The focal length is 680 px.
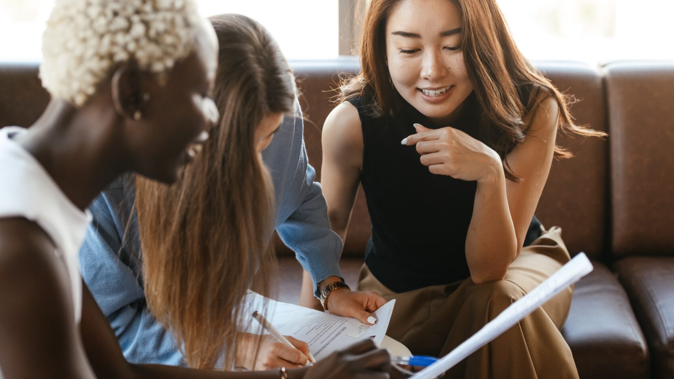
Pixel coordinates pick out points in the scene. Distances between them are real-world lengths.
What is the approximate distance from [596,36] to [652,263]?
1.07 m

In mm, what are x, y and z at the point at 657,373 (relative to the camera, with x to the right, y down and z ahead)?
(802, 460, 1694)

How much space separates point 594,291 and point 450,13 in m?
0.92

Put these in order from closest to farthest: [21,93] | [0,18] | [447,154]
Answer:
[447,154], [21,93], [0,18]

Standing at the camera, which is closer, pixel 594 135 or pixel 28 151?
pixel 28 151

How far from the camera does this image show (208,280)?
1.02 m

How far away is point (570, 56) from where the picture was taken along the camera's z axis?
9.06ft

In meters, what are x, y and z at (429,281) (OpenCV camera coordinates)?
(0.23, 0.23, 1.71)

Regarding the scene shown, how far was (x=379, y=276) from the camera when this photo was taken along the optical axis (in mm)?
1788

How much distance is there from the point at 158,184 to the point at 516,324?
30.0 inches

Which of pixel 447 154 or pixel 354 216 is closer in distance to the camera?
pixel 447 154

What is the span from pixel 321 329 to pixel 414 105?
64 centimetres

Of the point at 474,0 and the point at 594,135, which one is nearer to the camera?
the point at 474,0

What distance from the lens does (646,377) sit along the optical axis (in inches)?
66.0

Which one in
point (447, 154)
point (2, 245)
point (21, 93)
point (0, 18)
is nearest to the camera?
point (2, 245)

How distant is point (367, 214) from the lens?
2215mm

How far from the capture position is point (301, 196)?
1.49 m

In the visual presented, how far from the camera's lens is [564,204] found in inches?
85.8

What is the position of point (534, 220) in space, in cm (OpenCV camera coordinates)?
(56, 9, 192)

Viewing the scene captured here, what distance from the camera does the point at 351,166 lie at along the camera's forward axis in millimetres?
1778

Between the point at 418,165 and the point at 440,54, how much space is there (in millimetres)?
308

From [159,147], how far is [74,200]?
0.11 m

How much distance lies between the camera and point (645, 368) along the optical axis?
1666 mm
